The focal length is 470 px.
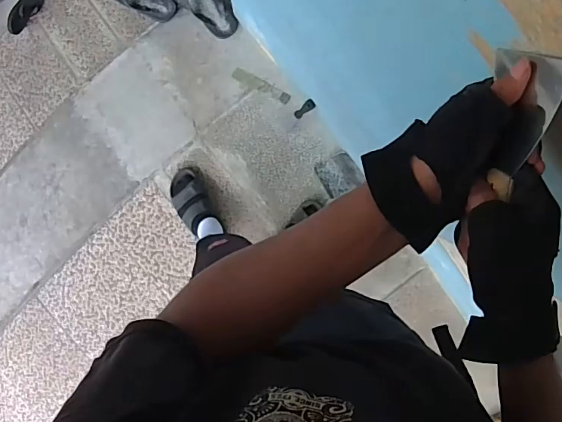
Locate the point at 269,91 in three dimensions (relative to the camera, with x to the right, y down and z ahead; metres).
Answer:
(-0.042, -0.375, 1.433)

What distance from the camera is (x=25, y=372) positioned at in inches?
59.71

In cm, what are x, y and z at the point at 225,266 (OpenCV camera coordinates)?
(-4.8, 4.6, 39.2)

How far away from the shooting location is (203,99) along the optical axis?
144.3 centimetres

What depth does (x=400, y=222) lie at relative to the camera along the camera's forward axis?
1.145ft

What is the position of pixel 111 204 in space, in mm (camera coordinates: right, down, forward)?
(-558, -27, 1455)

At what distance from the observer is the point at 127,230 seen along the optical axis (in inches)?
58.46

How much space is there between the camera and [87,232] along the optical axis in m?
1.470

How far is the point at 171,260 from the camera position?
1504 millimetres

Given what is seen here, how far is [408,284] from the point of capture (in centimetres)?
154.9

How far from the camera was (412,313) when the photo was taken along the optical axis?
1.645m

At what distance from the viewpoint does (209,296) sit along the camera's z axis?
0.391m
